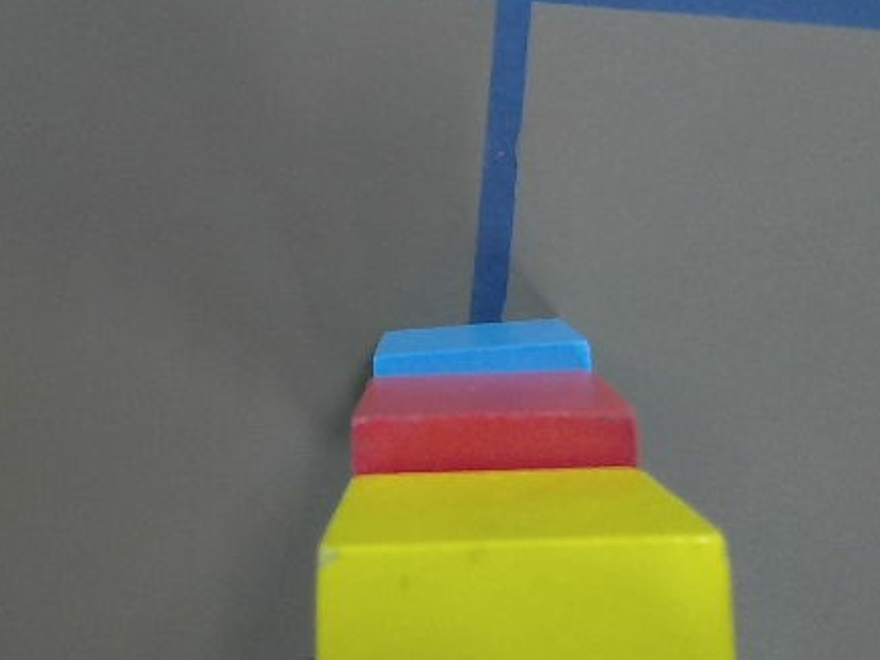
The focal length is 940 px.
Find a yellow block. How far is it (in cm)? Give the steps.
Pixel: (493, 576)
Opposite edges: (319, 575), (727, 575)
Size in the image = 727 − 319 = 408 px
Real size ≈ 5.7 cm
Depth = focal length × real size / size in the image = 940 × 5.7 / 408 = 13.1 cm
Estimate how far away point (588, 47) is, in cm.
26.3
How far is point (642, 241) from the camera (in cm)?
26.2
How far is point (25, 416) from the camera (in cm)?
26.1
